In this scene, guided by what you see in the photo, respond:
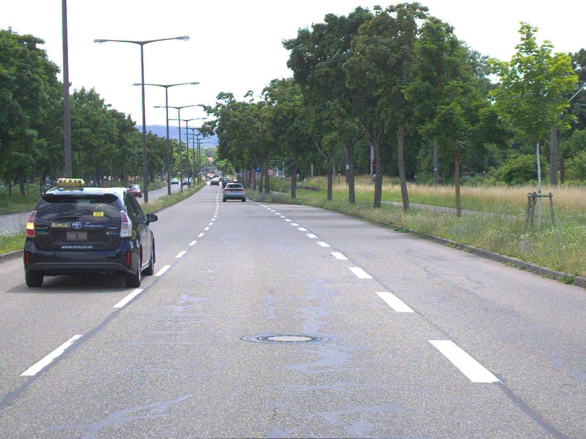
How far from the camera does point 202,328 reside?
13984 mm

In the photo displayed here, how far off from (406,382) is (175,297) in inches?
307

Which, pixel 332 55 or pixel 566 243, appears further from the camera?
pixel 332 55

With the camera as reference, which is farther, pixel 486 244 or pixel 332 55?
pixel 332 55

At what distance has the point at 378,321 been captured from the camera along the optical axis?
14.9 m

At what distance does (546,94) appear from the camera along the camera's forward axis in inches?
1224

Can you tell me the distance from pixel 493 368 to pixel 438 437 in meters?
3.28

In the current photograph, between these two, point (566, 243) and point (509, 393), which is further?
point (566, 243)

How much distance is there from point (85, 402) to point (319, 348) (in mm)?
3758

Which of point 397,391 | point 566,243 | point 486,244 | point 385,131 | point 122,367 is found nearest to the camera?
point 397,391

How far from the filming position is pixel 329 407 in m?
9.04

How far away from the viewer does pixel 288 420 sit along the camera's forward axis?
8503mm

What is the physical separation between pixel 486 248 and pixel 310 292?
12.9 m

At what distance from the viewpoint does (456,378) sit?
1054 centimetres

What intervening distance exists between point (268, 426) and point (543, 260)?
1762 centimetres

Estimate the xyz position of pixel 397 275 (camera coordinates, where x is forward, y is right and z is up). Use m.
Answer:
(22.69, 1.90, -1.01)

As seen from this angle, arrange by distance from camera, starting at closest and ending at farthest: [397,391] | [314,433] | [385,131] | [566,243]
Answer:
1. [314,433]
2. [397,391]
3. [566,243]
4. [385,131]

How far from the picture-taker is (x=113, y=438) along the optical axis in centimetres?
783

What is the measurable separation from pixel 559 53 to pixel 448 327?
18.3m

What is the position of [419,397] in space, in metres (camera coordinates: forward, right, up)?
(9.52, 0.96, -1.34)

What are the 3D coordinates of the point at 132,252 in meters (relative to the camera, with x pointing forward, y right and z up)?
(18.02, -2.31, -0.47)

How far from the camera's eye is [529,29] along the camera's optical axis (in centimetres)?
3136

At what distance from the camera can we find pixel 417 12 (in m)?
52.9
